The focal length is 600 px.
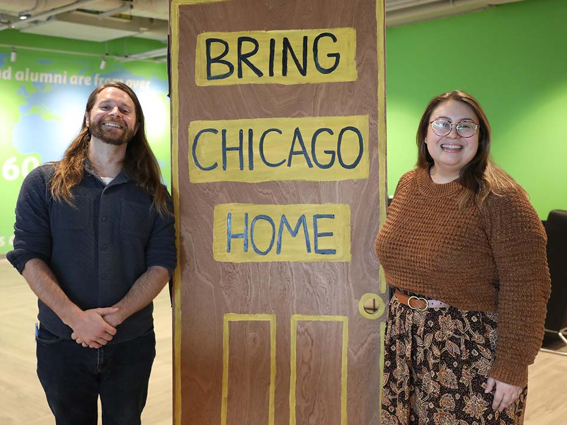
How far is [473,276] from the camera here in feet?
5.49

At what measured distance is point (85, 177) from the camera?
1.93 m

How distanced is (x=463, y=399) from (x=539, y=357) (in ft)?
9.81

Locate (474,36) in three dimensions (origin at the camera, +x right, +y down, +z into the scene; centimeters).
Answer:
(211, -195, 663)

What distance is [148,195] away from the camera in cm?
198

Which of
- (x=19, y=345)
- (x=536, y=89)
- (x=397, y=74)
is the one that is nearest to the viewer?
(x=19, y=345)

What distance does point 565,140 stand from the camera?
6.01 meters

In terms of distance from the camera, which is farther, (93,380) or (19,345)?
(19,345)

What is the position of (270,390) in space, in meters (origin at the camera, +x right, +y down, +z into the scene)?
(-0.05, 0.61, 2.07)

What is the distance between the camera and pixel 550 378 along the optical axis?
392 centimetres

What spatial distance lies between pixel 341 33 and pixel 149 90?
786 centimetres

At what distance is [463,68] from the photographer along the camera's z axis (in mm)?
6772

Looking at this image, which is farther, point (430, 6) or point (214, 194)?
point (430, 6)

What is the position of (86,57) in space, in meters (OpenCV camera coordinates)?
(-2.83, -2.22, 8.59)

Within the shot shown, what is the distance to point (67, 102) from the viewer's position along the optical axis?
839cm

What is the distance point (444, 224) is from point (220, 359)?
915mm

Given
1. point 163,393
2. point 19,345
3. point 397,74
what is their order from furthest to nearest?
point 397,74 > point 19,345 > point 163,393

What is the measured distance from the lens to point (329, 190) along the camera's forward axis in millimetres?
1988

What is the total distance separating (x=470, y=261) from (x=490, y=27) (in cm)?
555

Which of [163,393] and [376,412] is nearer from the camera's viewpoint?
[376,412]

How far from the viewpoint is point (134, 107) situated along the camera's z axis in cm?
204

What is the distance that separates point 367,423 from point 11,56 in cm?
747

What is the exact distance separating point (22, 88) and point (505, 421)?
7.79 metres
